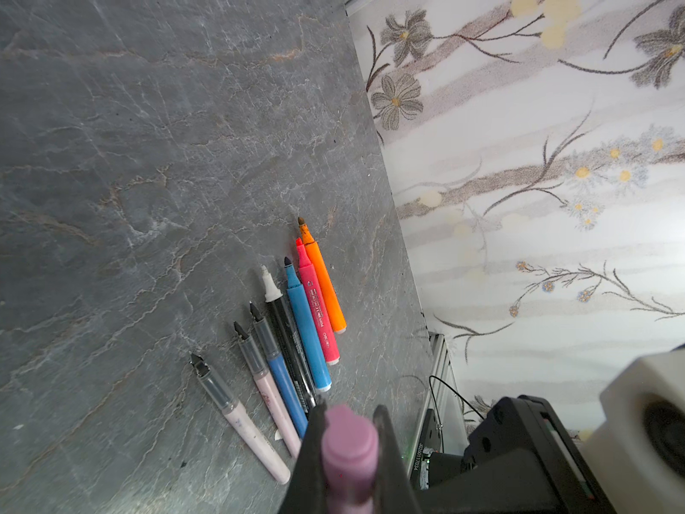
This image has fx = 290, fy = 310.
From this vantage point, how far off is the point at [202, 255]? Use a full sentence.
The point at [202, 255] lies at roughly 19.7 cm from the camera.
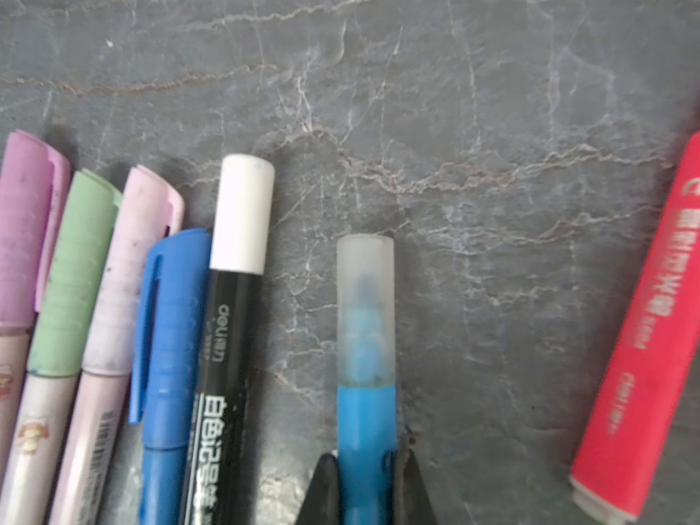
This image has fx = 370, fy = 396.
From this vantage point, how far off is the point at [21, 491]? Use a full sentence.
The point at [21, 491] lies at roughly 11.0 cm from the camera.
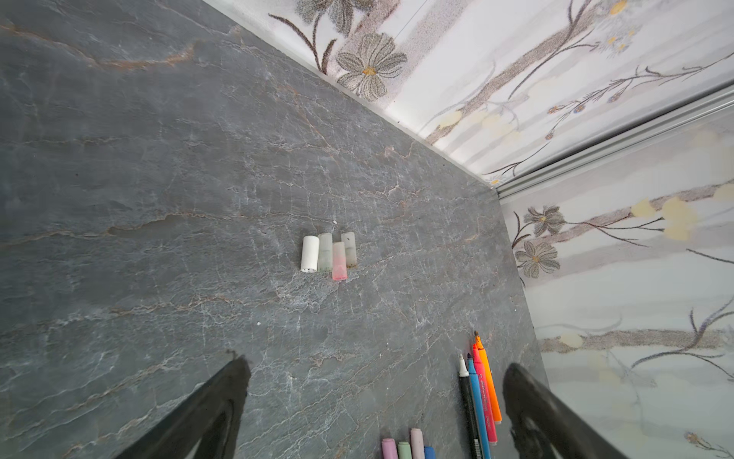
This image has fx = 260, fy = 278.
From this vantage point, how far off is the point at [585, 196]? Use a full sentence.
The point at [585, 196] lies at roughly 67.4 cm from the camera.
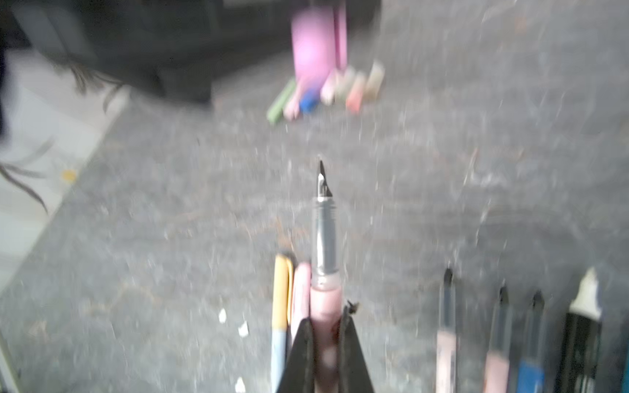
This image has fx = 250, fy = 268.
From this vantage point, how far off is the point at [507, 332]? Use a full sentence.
The point at [507, 332] lies at roughly 15.4 cm from the camera.
